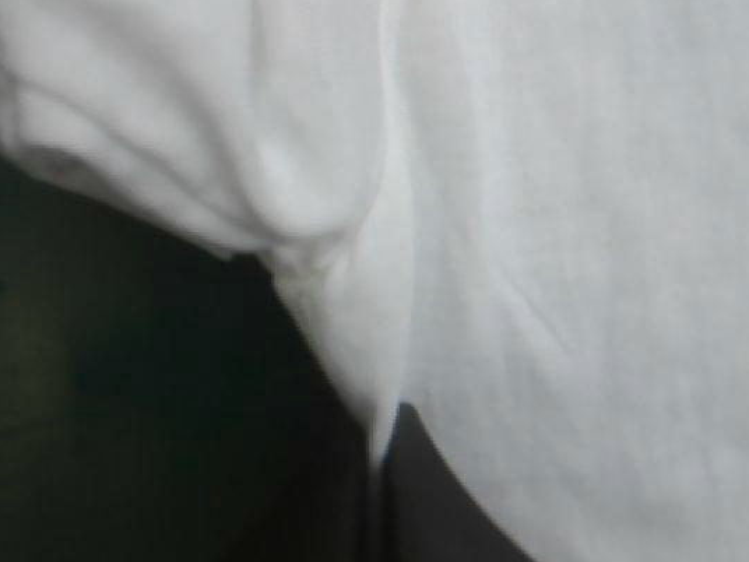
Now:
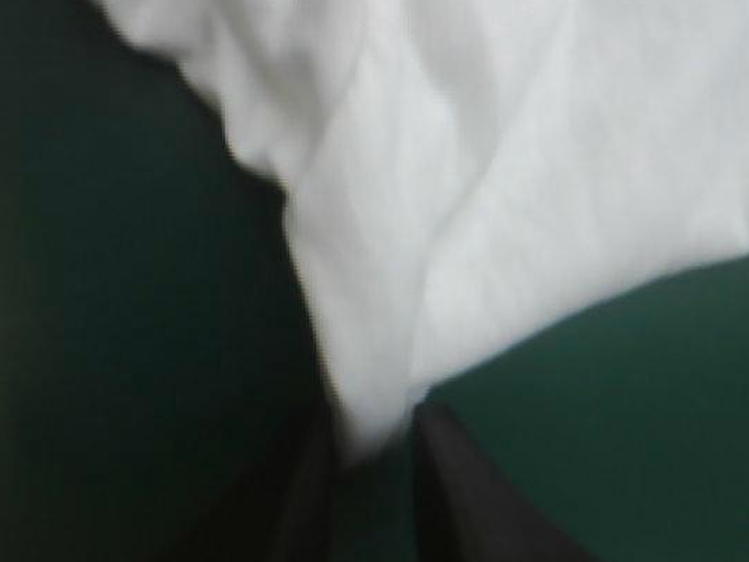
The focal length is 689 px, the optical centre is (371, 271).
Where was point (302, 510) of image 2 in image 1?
on the gripper
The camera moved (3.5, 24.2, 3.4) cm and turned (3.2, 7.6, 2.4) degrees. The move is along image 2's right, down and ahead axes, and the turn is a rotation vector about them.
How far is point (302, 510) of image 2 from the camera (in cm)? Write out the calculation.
In image 1: it moves with the camera, so can't triangulate
Depth ≈ 8.4 cm
